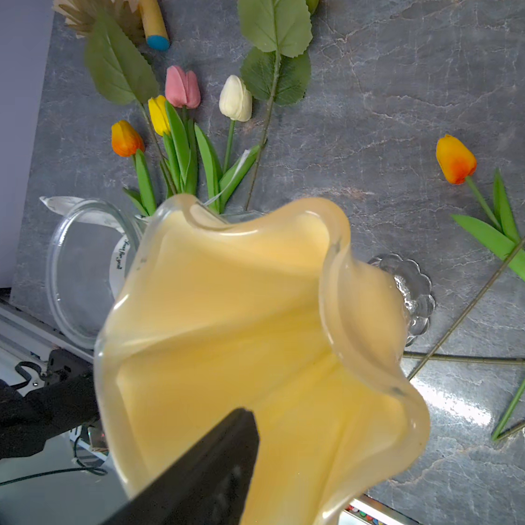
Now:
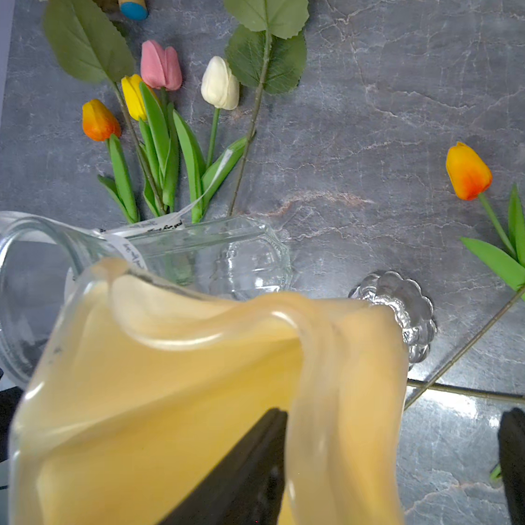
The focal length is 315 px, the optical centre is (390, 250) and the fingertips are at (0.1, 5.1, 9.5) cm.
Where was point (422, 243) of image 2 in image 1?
[419, 226]
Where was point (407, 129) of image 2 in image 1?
[401, 128]
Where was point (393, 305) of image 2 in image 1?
[395, 278]
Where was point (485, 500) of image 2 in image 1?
[488, 462]
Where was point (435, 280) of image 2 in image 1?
[432, 259]
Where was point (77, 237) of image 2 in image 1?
[129, 215]
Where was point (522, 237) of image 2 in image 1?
[506, 213]
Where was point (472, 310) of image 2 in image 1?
[467, 283]
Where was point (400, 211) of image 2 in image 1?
[397, 200]
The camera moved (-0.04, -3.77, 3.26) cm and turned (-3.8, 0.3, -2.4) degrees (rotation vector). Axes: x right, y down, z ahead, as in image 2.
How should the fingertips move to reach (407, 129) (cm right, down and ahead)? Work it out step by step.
Match in image 1: (401, 128)
Lens distortion: small
Corrected for the turn = (401, 128) rotated by (3.8, -0.3, 2.4) degrees = (405, 104)
Parallax in y = 104 − 129 = -25 px
Pixels from centre = 104 − 250 = -146 px
Depth = (focal length × move down − pixels from centre × move ahead) ÷ parallax = (315 × (-3.77) − (-146) × 3.26) ÷ (-25) = (-1187.55 − (-475.96)) ÷ (-25) = -711.59 ÷ (-25) = 28.5 cm
Right of the camera ≈ 1.6 cm
Down from the camera ≈ -10.2 cm
Offset = (right, down, depth) − fingertips = (1.6, -10.2, 28.5) − (0.1, 5.1, 9.5) = (1.5, -15.3, 19.0) cm
Between the fingers? no
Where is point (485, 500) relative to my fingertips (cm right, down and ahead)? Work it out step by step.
Match in image 1: (488, 462)
Lens distortion: small
Corrected for the turn = (488, 462) rotated by (3.8, -0.3, 2.4) degrees = (474, 436)
Parallax in y = 436 − 500 = -64 px
Pixels from centre = 436 − 250 = 186 px
Depth = (focal length × move down − pixels from centre × move ahead) ÷ parallax = (315 × (-3.77) − 186 × 3.26) ÷ (-64) = (-1187.55 − 606.36) ÷ (-64) = -1793.91 ÷ (-64) = 28.0 cm
Right of the camera ≈ 8.4 cm
Down from the camera ≈ 20.8 cm
Offset = (right, down, depth) − fingertips = (8.4, 20.8, 28.0) − (0.1, 5.1, 9.5) = (8.3, 15.7, 18.5) cm
Between the fingers? no
